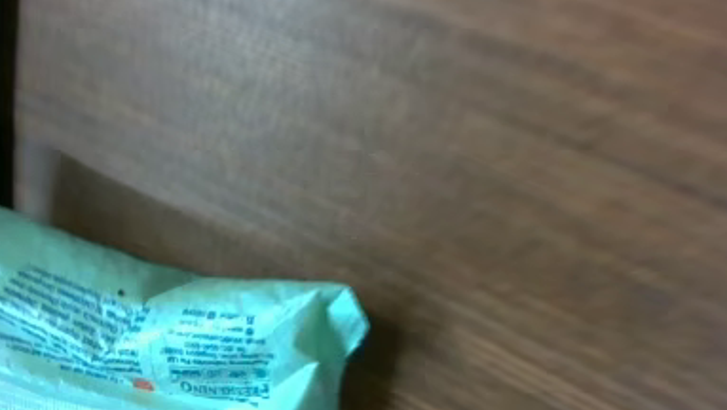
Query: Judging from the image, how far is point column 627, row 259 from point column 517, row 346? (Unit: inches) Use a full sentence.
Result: Going straight from point column 627, row 259 to point column 517, row 346 covers 1.1 in.
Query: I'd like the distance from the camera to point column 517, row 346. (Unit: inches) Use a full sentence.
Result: Seen from the camera, point column 517, row 346 lies at a depth of 5.4 in.
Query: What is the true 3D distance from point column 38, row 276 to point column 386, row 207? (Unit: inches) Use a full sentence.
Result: The actual distance between point column 38, row 276 and point column 386, row 207 is close to 3.2 in.
